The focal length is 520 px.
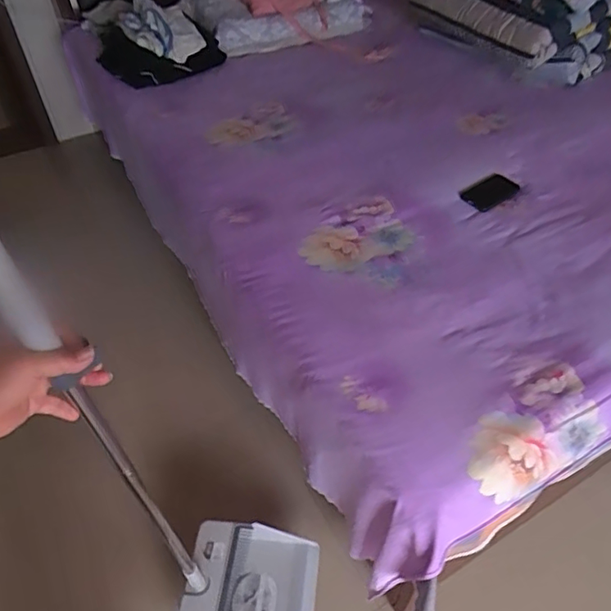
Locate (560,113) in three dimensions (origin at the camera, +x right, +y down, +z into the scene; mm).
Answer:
(767, -577, 1562)

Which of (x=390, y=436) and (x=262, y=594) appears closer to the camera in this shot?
(x=390, y=436)

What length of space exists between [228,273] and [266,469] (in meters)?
0.629

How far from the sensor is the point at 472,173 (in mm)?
1348

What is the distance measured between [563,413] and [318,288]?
494mm

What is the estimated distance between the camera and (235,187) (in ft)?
4.104

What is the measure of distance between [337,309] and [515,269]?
1.313 feet

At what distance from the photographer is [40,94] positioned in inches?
88.16

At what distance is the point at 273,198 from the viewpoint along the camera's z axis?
4.021 ft

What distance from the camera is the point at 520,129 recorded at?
4.892ft

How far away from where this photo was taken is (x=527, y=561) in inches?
59.70

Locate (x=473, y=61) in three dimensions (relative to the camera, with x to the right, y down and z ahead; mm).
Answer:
(574, -831, 1772)

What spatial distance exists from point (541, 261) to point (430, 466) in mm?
576

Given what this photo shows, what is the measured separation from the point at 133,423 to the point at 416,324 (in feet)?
3.045

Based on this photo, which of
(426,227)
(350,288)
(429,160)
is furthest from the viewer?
(429,160)

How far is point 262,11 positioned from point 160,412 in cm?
149.8

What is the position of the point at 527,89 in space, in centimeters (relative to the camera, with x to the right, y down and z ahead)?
(72.4, -70.5, 169.9)

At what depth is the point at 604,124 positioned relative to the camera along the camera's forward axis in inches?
59.41

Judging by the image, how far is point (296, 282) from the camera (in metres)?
1.067

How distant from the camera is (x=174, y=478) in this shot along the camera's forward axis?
1.496 metres

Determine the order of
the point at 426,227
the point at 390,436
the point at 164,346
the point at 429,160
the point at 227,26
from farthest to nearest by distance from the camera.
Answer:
1. the point at 227,26
2. the point at 164,346
3. the point at 429,160
4. the point at 426,227
5. the point at 390,436

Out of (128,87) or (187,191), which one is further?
(128,87)
